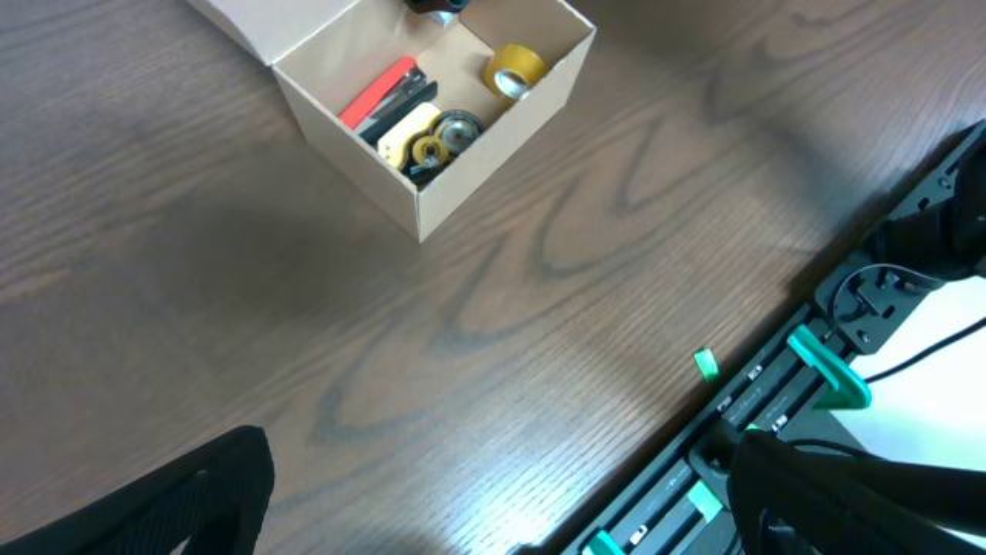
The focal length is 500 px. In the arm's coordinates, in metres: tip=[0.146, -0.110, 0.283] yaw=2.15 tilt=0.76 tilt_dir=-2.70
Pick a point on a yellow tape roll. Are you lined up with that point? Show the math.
Yellow tape roll: at (515, 68)
Spot straight below the gripper: (446, 434)
Error right in the picture: about 0.044 m
Error up in the picture: about 0.289 m
Picture right, in the arm's axes = (cos(yaw), sin(yaw)) = (cos(2.15), sin(2.15)) = (-0.547, 0.837)
Picture up, in the arm's axes = (-sin(yaw), cos(yaw)) = (-0.837, -0.547)
Move = error right * picture right + error up * picture up = 0.044 * (-0.547, 0.837) + 0.289 * (-0.837, -0.547) = (-0.266, -0.121) m
Goal = tip + move = (0.146, -0.110) + (-0.266, -0.121) = (-0.120, -0.231) m
Distance to move = sqrt((-0.266)^2 + (-0.121)^2) = 0.292 m
Lined up (within 0.02 m)? 0.292 >= 0.02, so no
